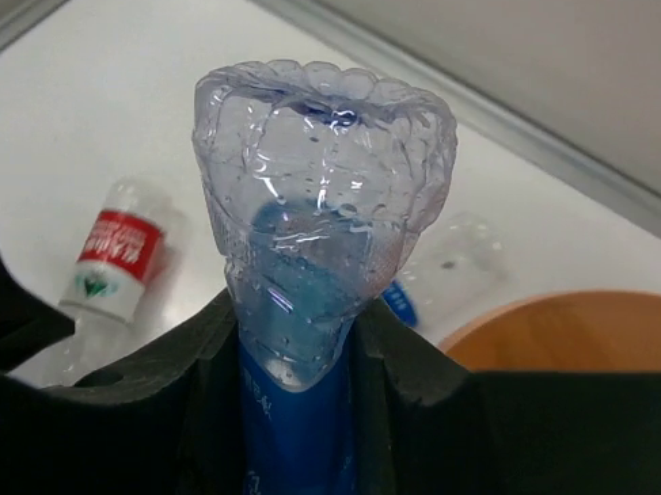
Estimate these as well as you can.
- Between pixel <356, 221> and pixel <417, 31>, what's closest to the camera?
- Pixel <356, 221>.
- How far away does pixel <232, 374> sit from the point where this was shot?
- 10.8 centimeters.
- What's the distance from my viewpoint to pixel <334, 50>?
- 60.4 centimeters.
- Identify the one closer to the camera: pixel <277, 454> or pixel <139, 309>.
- Pixel <277, 454>.
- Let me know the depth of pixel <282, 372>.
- 10.5 centimeters.
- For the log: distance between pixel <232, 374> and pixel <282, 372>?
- 1.1 centimeters.
